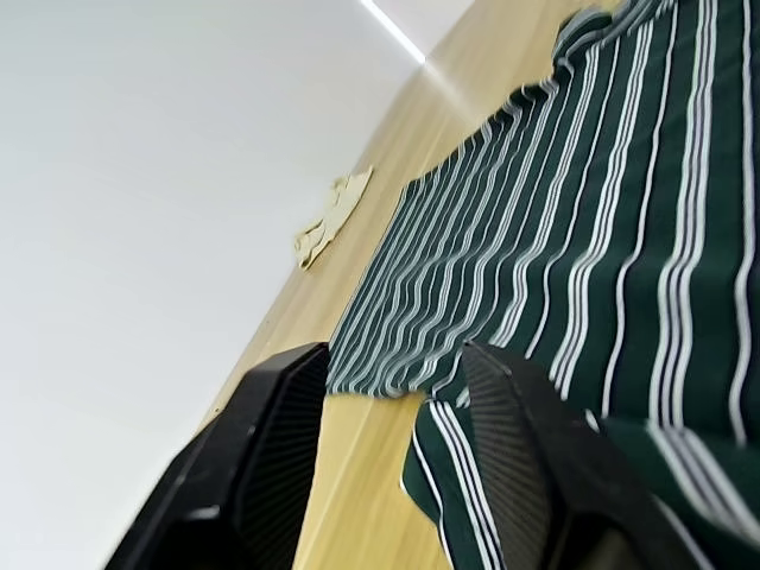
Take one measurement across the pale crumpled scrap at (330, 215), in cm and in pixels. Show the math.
Physical size ~ 21.5 cm
Endpoints: (298, 263), (358, 174)
Size in the image = sqrt((358 - 298)**2 + (263 - 174)**2) = 107 px
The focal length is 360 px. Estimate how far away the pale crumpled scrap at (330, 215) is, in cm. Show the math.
Depth = focal length * physical size / size in the image = 360 * 21.5 / 107 = 72.3 cm
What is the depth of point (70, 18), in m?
0.568
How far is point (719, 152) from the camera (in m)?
0.145
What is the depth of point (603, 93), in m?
0.230
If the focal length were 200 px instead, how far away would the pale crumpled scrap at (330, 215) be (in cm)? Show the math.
Depth = focal length * physical size / size in the image = 200 * 21.5 / 107 = 40.2 cm
